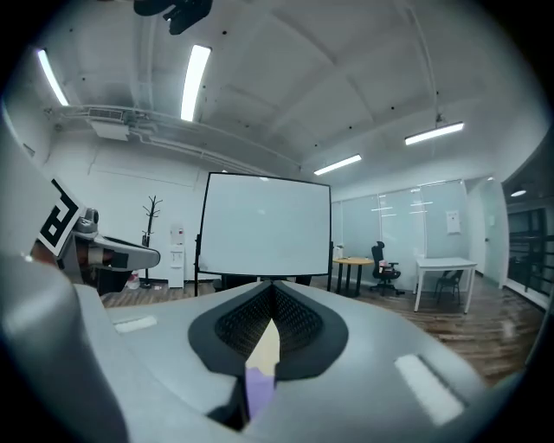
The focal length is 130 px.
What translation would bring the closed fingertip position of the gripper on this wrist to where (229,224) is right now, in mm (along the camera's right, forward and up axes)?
(-363, 948, -3)

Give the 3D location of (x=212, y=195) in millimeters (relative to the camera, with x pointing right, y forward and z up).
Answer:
(-531, 1057, 196)

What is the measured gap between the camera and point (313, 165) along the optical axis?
13.179 ft

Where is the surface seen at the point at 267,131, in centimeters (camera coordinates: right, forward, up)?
(-15.7, 288.1, 214.2)

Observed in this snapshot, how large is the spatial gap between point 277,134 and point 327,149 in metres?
1.367

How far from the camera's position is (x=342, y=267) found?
2.446 m

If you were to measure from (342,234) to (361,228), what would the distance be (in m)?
0.578

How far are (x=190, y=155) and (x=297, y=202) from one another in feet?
9.633

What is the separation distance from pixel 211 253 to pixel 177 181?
2.387m

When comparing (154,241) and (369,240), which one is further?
(369,240)

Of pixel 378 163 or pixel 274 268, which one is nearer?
pixel 274 268

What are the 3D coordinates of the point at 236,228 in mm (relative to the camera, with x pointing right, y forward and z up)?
(-312, 1060, -91)

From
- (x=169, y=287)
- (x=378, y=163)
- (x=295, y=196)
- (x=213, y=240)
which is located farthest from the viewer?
(x=378, y=163)

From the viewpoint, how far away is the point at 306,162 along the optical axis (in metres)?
3.776

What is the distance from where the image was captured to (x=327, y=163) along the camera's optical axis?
3.831 m

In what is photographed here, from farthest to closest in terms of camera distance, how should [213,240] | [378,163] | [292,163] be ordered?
1. [292,163]
2. [378,163]
3. [213,240]

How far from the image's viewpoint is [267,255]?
42.41 inches

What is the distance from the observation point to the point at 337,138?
2841mm

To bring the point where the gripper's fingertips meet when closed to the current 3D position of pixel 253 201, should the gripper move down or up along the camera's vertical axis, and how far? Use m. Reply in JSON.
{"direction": "up", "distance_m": 0.197}

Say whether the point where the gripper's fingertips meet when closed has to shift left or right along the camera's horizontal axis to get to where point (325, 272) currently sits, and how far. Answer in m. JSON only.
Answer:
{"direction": "right", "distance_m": 0.488}

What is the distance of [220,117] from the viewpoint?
7.981 ft

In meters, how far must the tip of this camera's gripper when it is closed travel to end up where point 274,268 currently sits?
1.038

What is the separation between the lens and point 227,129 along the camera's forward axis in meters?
2.836

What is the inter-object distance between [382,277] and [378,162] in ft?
9.673

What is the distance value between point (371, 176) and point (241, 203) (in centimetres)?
371.2

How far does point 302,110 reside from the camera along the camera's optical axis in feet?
7.420

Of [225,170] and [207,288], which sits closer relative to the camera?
[207,288]
